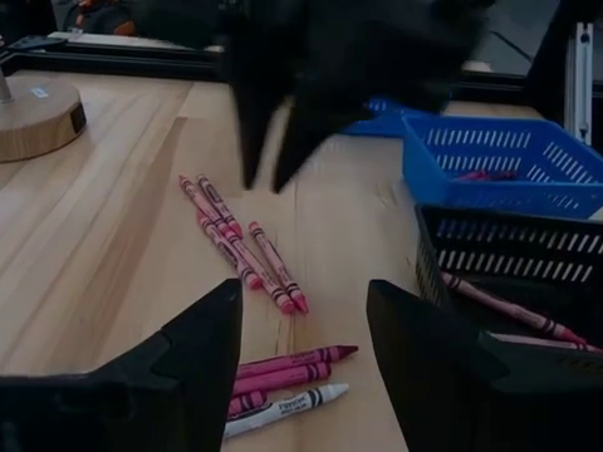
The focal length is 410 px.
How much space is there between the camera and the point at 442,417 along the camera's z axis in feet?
0.235

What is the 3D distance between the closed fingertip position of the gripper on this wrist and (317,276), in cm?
18.2

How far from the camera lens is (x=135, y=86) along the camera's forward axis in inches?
20.72

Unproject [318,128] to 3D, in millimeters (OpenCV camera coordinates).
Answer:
(9, -56, 238)

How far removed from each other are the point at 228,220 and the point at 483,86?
46.0cm

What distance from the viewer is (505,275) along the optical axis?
0.993 ft

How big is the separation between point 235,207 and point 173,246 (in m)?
0.067

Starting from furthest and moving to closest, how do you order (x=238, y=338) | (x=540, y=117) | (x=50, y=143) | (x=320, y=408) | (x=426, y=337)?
(x=540, y=117) > (x=50, y=143) > (x=320, y=408) > (x=238, y=338) > (x=426, y=337)

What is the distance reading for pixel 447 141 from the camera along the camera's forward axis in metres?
0.400

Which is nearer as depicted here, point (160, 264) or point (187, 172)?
point (160, 264)

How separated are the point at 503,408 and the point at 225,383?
51 millimetres

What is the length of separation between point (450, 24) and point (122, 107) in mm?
419

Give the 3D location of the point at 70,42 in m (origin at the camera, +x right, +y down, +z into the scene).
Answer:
(-0.348, -0.278, 0.588)

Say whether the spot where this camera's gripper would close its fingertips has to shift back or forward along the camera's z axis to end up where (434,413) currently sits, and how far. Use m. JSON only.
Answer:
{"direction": "back", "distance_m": 0.035}

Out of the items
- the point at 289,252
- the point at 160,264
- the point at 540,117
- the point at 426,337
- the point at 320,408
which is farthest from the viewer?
the point at 540,117

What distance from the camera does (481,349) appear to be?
0.070 m

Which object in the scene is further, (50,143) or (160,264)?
(50,143)

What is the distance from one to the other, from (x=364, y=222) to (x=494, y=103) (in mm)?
370

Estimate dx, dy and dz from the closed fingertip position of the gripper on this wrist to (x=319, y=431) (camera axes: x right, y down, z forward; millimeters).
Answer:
(7, 85, 97)

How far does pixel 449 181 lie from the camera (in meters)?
0.299

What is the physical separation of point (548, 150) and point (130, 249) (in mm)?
384

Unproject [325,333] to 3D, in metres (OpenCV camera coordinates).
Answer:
(0.015, 0.067, 0.255)

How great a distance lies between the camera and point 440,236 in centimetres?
28.8

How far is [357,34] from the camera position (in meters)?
0.167

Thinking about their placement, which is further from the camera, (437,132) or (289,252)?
(437,132)

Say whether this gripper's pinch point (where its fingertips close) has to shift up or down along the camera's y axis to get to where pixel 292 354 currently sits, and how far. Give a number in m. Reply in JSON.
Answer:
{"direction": "down", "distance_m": 0.054}

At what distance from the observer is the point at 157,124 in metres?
0.446
